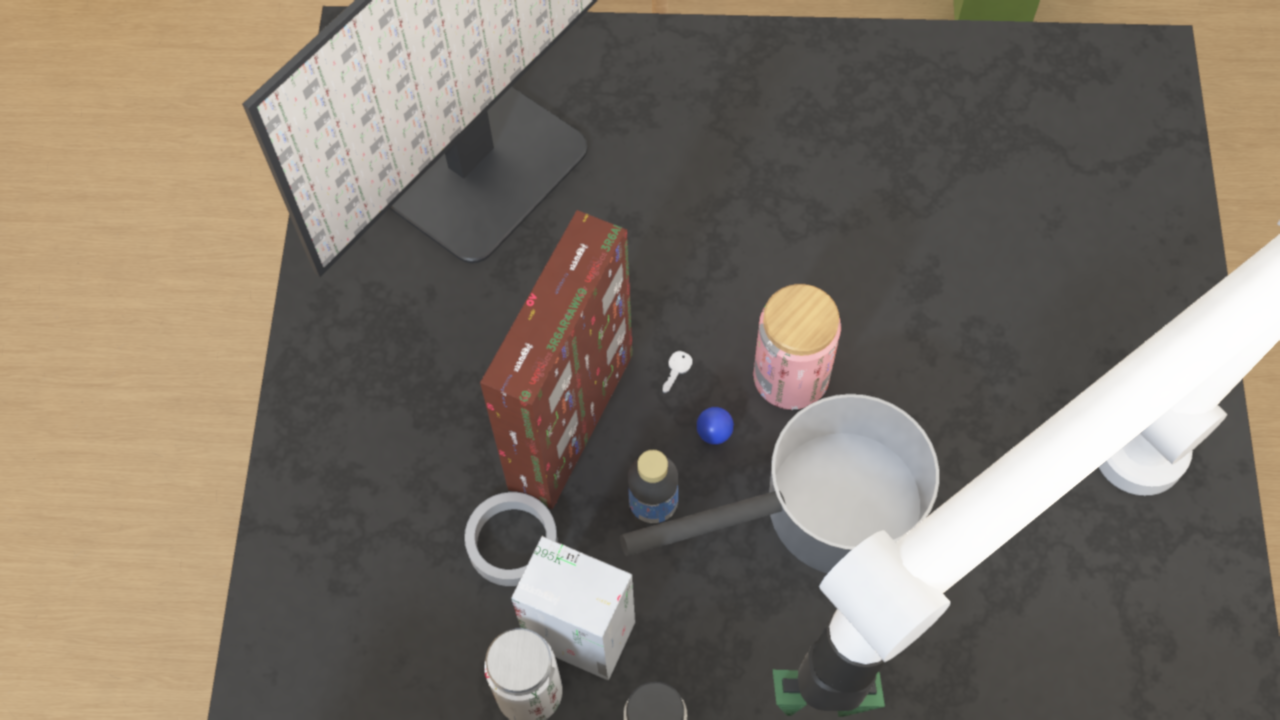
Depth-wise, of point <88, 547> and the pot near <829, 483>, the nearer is the pot near <829, 483>.
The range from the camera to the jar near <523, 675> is 1.44 m.
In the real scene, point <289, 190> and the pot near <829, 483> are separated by 0.64 m, point to point.
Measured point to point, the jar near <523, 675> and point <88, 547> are 1.20 m apart.
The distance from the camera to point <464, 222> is 1.79 m.
